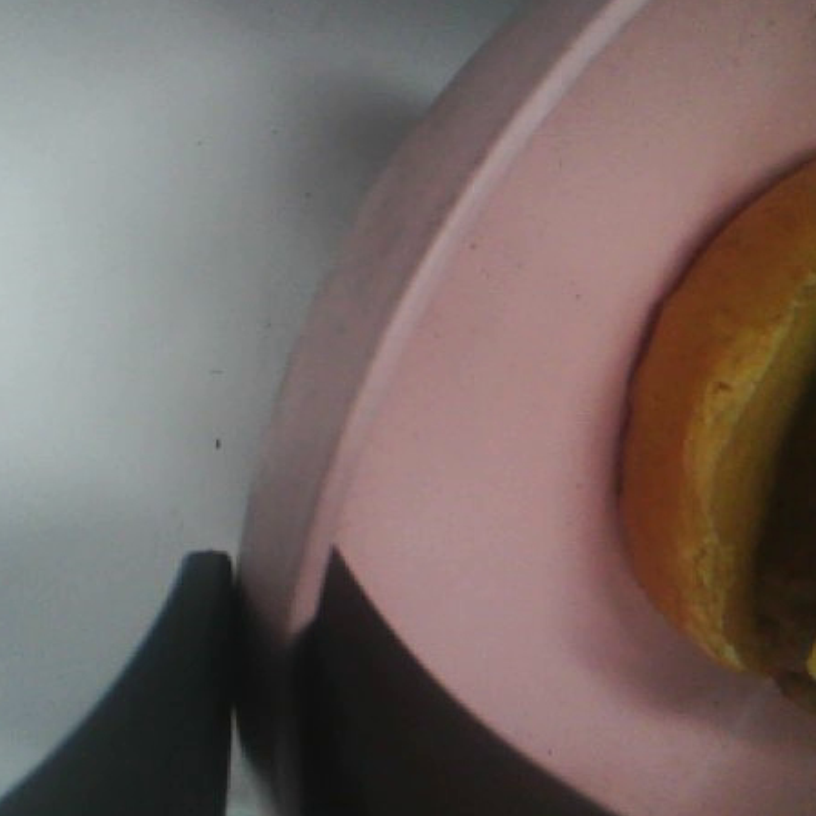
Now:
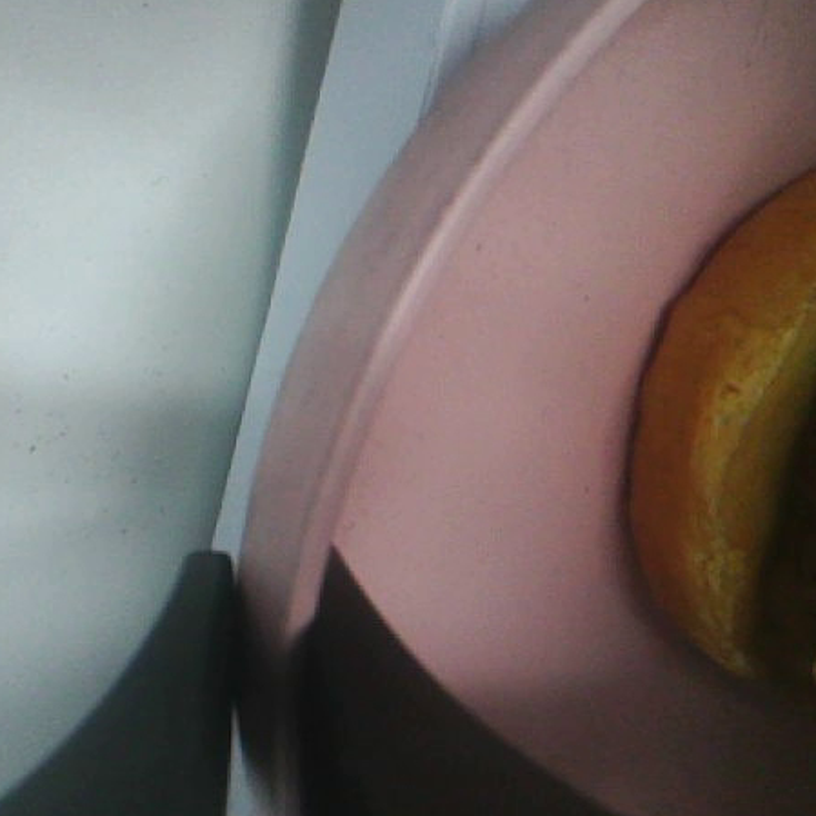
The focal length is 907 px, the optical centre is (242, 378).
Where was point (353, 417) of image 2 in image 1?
moved
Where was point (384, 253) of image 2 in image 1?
moved
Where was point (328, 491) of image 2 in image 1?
moved
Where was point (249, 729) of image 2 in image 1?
on the gripper
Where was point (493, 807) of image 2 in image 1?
on the gripper
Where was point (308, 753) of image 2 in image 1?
on the gripper
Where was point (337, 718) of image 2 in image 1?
on the gripper
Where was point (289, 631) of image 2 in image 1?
on the gripper
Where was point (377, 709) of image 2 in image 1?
on the gripper
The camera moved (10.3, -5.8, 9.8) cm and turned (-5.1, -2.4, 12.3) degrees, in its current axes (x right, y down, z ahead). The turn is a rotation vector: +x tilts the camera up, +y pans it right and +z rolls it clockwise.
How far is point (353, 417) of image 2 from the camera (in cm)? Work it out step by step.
In image 1: it moved, so can't triangulate
Estimated depth ≈ 8.7 cm
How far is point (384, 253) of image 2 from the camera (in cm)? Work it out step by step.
In image 1: it moved, so can't triangulate
Estimated depth ≈ 9.2 cm
